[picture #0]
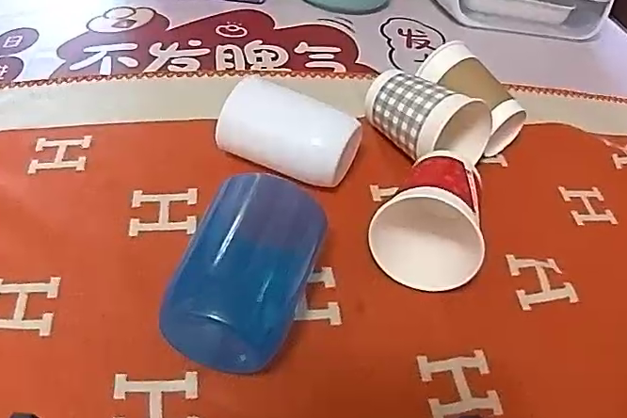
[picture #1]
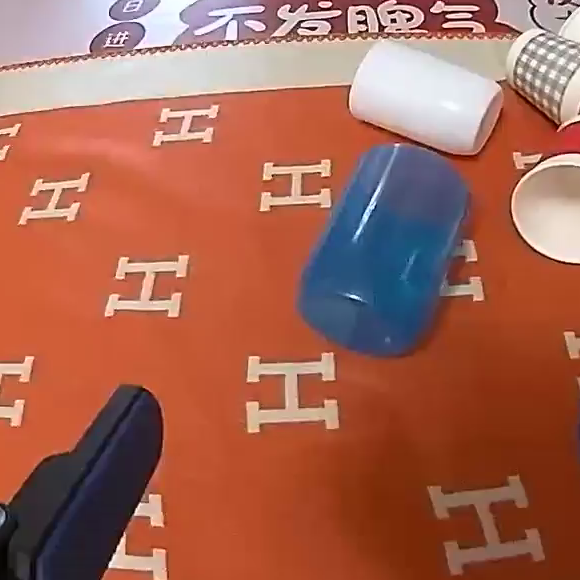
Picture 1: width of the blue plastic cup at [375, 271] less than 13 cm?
Yes
